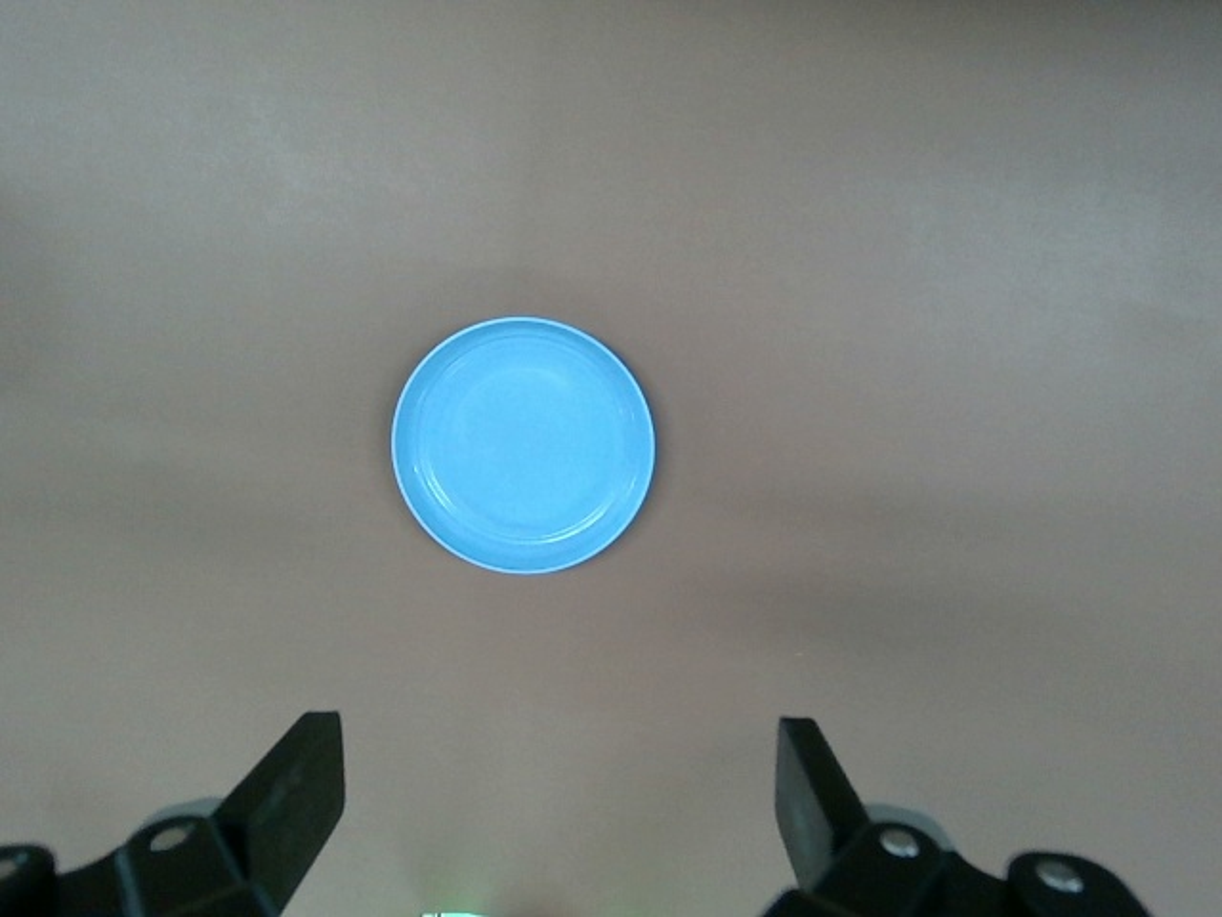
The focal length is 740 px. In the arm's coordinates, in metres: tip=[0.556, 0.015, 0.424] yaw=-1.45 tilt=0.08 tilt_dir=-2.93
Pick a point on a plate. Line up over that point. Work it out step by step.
Plate: pixel (524, 425)
Going straight down, the gripper lands at: (592, 433)
Gap right in the image ≈ -0.052 m
Gap up in the image ≈ 0.007 m
Image right, in the arm's axes = (cos(yaw), sin(yaw)) = (cos(-1.45), sin(-1.45)) = (0.121, -0.993)
Image up, in the arm's axes = (-sin(yaw), cos(yaw)) = (0.993, 0.121)
Move = gap right × image right + gap up × image up = -0.052 × (0.121, -0.993) + 0.007 × (0.993, 0.121) = (0.001, 0.052) m
Target = tip + move = (0.556, 0.015) + (0.001, 0.052) = (0.557, 0.067) m
Length of the move = √(0.001² + 0.052²) = 0.052 m
Already lined up (within 0.02 m)? 0.052 ≥ 0.02, so no
